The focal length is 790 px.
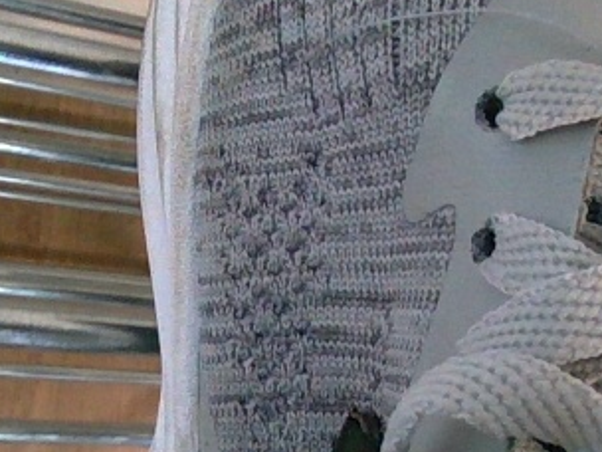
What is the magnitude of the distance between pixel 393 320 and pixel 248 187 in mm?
30

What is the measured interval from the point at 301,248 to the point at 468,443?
0.136 ft

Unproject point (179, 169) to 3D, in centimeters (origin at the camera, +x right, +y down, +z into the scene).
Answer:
(-1.8, -0.8, 12.1)

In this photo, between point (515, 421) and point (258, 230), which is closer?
point (515, 421)

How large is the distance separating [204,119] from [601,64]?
2.14 inches

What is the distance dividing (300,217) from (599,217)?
38 mm

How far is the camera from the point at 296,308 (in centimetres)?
10.1

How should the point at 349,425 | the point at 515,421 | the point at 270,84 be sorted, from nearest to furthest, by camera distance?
the point at 515,421
the point at 349,425
the point at 270,84

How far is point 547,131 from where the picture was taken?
84 millimetres

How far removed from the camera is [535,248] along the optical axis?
0.079m

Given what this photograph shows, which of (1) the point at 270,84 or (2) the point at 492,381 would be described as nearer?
(2) the point at 492,381

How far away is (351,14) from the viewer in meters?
0.101

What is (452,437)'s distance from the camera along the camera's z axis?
6.8cm

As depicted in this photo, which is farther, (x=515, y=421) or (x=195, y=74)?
(x=195, y=74)

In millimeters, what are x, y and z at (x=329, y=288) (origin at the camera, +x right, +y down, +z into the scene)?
(4, 8, 98)

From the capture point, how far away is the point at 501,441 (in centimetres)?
6.5

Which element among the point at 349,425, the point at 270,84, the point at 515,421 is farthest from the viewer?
the point at 270,84

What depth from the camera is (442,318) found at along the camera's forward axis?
0.280ft

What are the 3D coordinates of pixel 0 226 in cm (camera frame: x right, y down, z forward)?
(-24.8, 0.1, 65.8)

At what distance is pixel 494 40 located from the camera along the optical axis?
0.093 meters

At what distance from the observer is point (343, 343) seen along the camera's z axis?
0.312 feet

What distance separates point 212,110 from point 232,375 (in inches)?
1.48
